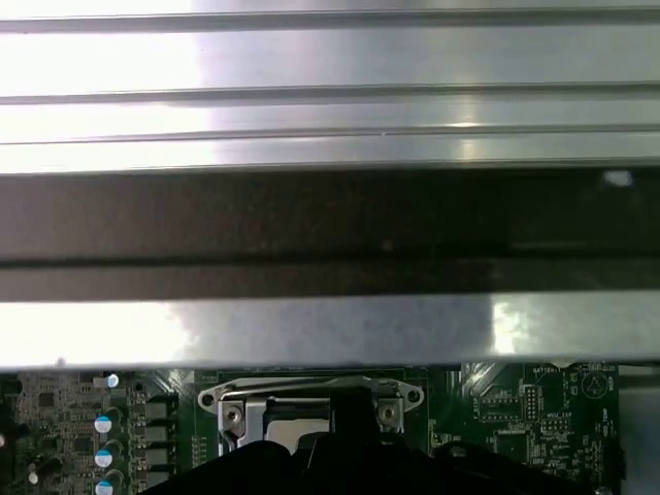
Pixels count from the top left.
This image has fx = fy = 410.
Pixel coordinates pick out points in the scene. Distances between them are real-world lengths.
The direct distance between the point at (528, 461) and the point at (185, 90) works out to 248 mm.
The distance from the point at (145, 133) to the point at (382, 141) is 125 mm.
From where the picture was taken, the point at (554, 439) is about 187 mm away.
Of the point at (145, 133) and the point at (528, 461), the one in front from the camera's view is the point at (528, 461).
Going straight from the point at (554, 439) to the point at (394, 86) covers 189 mm.
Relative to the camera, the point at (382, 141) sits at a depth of 218 mm.
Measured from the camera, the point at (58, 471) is 185 mm away.
